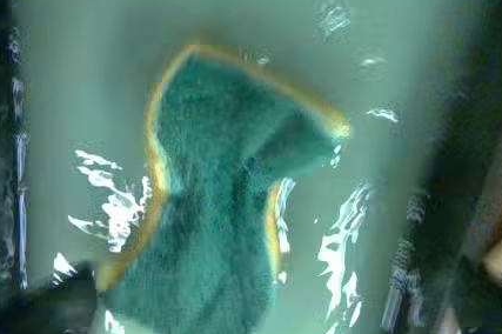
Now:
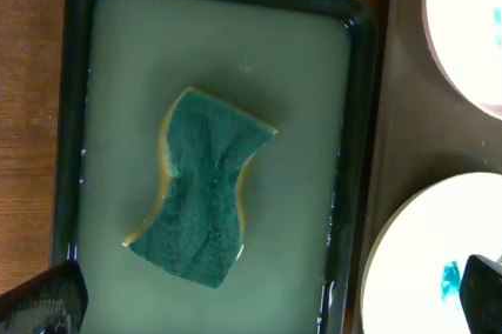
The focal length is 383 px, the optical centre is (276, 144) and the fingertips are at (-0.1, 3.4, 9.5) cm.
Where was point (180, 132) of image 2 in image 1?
[178, 130]
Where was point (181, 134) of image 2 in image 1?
[180, 133]
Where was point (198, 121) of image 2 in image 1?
[208, 105]
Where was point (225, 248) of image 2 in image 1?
[249, 301]
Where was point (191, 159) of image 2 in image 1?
[198, 170]
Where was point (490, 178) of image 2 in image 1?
out of view
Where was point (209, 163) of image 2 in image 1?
[228, 176]
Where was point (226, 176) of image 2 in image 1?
[250, 200]
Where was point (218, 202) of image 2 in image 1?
[238, 237]
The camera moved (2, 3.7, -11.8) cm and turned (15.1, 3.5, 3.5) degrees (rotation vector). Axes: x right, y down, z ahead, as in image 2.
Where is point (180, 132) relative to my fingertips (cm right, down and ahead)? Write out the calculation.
Match in image 1: (178, 130)
Lens distortion: small
With the camera's turn undone = (178, 130) rotated by (-15.1, -3.5, -3.5) degrees = (152, 240)
Parallax in y = 240 − 132 = 108 px
Pixels from centre = 240 − 144 = 96 px
Depth = (focal length × move down − pixels from centre × move ahead) / parallax = (383 × 3.7 − 96 × (-11.8)) / 108 = (1417.1 − (-1132.8)) / 108 = 2549.9 / 108 = 23.6 cm
Right of the camera = (x − centre x) × depth / focal length = (180 − 276) × 23.6 / 383 = -5.9 cm
Down from the camera = (y − centre y) × depth / focal length = (132 − 144) × 23.6 / 383 = -0.7 cm
From the fingertips = (right, down, depth) − fingertips = (-5.9, -0.7, 23.6) − (-0.1, 3.4, 9.5) = (-5.8, -4.1, 14.1) cm
Is that point where the fingertips would close? no
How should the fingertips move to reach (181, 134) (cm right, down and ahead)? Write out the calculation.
Match in image 1: (180, 133)
Lens distortion: small
With the camera's turn undone = (180, 133) rotated by (-15.1, -3.5, -3.5) degrees = (154, 243)
Parallax in y = 243 − 134 = 109 px
Pixels from centre = 243 − 144 = 99 px
Depth = (focal length × move down − pixels from centre × move ahead) / parallax = (383 × 3.7 − 99 × (-11.8)) / 109 = (1417.1 − (-1168.2)) / 109 = 2585.3 / 109 = 23.7 cm
Right of the camera = (x − centre x) × depth / focal length = (181 − 276) × 23.7 / 383 = -5.9 cm
Down from the camera = (y − centre y) × depth / focal length = (134 − 144) × 23.7 / 383 = -0.6 cm
From the fingertips = (right, down, depth) − fingertips = (-5.9, -0.6, 23.7) − (-0.1, 3.4, 9.5) = (-5.8, -4.0, 14.2) cm
Is that point where the fingertips would close? no
